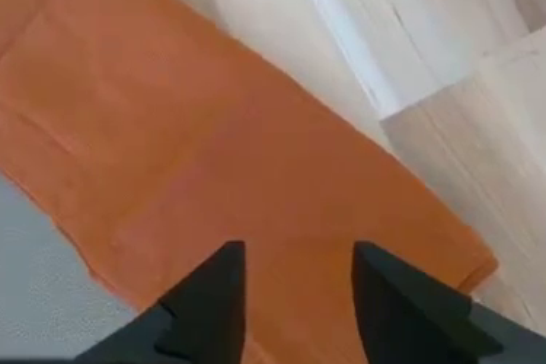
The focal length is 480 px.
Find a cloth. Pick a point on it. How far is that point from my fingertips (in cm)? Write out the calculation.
Where the fingertips would meet: pixel (306, 263), depth ≈ 10.9 cm
Cloth: pixel (163, 141), depth ≈ 20.3 cm
Ahead = object depth − fingertip depth = 20.3 − 10.9 = 9.4 cm
Right of the fingertips ≈ -5.2 cm
Down from the fingertips ≈ -3.6 cm
Straight-line distance = √(ahead² + right² + down²) = √(9.4² + (-5.2)² + (-3.6)²) = 11.3 cm
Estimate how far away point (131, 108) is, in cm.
20.9
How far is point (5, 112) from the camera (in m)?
0.22
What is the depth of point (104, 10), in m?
0.22
